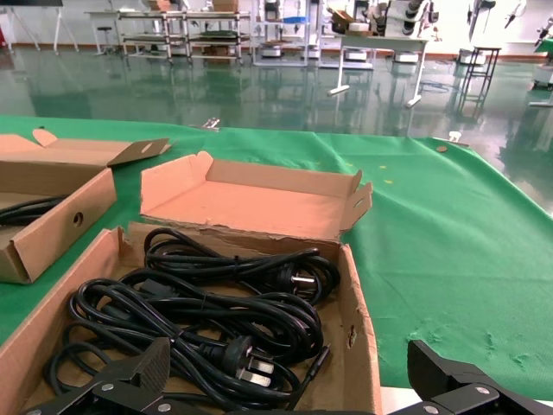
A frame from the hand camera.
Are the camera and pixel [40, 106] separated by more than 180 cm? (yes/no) Yes
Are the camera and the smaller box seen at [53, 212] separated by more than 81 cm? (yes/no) No
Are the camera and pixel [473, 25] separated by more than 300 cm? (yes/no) Yes
